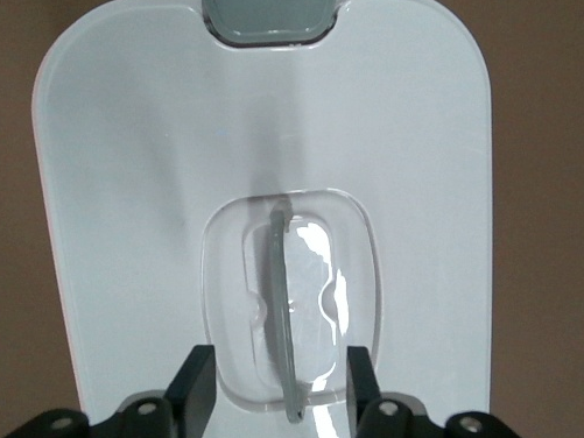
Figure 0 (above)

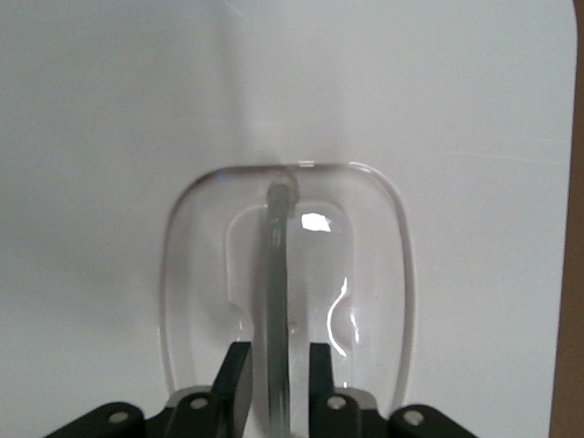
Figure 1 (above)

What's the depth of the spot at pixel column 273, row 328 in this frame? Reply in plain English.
The z-distance from the camera to the spot at pixel column 273, row 328 is 6.8 inches.

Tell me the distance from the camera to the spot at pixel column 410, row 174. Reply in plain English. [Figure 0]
Looking through the camera, the spot at pixel column 410, row 174 is about 9.7 inches away.

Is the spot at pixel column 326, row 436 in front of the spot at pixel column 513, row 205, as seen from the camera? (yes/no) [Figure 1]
yes

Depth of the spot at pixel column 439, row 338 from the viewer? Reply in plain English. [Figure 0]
Along the camera's viewing axis, the spot at pixel column 439, row 338 is 10.6 inches out.

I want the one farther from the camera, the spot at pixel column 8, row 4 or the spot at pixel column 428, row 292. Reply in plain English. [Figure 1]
Checking the spot at pixel column 8, row 4 against the spot at pixel column 428, row 292, the farther from the camera turns out to be the spot at pixel column 428, row 292.

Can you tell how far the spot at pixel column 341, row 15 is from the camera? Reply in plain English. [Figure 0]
The estimated depth of the spot at pixel column 341, row 15 from the camera is 8.7 inches.

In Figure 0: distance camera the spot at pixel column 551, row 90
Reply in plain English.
The distance from the camera to the spot at pixel column 551, row 90 is 15.6 inches.

